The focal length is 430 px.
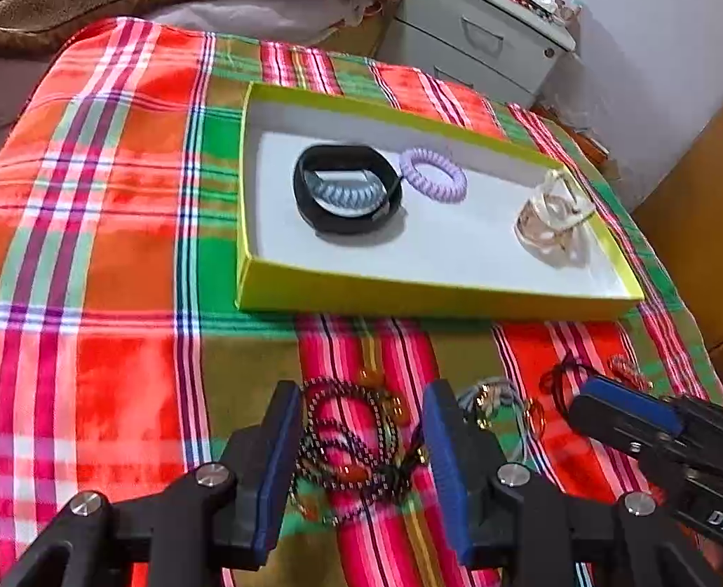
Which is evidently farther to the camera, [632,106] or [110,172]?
[632,106]

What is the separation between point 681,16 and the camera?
878 millimetres

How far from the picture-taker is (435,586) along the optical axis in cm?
14.3

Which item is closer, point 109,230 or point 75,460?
point 75,460

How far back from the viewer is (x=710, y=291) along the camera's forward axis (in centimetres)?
82.1

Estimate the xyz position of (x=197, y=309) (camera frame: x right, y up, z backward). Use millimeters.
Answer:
(-70, -7, -176)

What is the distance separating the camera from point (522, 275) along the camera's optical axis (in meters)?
0.275

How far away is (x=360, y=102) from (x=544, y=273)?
17.5cm

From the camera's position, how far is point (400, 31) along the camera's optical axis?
0.865 metres

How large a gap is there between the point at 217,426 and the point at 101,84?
242mm

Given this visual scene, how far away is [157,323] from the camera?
0.163 meters

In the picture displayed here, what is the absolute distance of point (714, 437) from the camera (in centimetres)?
16.0

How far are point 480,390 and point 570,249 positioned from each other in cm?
18.8

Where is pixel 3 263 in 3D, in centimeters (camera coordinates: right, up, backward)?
(-16.1, 1.2, -14.4)

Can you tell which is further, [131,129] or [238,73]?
[238,73]

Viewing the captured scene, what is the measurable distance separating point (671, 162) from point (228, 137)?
155.2 cm

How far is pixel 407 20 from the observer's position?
0.842 meters

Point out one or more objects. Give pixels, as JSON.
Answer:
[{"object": "bead necklace", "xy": [353, 451]}]
